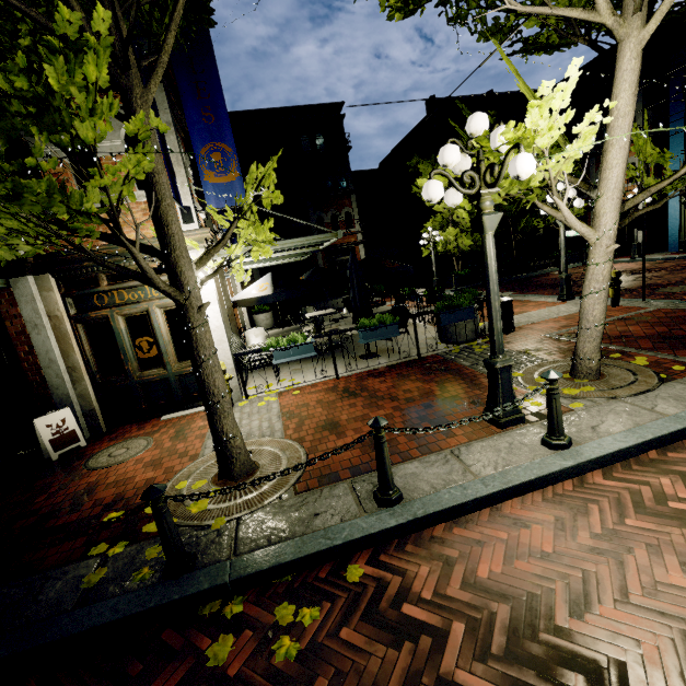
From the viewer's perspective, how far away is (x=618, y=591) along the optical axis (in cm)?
239

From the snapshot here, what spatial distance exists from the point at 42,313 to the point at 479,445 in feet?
25.0

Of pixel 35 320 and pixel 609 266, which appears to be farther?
pixel 35 320

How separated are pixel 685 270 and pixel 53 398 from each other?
2073 centimetres

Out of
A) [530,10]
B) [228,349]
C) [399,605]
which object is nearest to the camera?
[399,605]

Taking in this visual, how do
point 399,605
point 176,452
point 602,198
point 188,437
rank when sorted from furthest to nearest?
1. point 188,437
2. point 176,452
3. point 602,198
4. point 399,605

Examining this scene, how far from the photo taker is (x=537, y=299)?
12.7m

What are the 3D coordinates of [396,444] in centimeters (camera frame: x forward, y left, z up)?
(457, -70, -133)

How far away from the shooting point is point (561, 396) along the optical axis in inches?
196

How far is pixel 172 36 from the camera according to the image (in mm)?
3473

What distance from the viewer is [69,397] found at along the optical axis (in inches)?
261

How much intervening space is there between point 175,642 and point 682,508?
13.8 ft

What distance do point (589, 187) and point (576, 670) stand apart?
530 cm

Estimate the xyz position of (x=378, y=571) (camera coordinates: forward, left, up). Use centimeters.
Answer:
(287, -29, -188)

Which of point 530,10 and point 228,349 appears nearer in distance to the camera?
point 530,10

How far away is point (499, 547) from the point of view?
2.89 m

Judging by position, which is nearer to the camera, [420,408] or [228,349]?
[420,408]

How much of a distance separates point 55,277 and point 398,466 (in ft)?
22.8

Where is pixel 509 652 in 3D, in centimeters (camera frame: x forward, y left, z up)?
(215, -102, -191)

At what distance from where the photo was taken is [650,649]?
2032 mm

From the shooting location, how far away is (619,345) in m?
6.69

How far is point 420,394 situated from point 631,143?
81.4ft

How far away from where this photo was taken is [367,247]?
27.0 meters
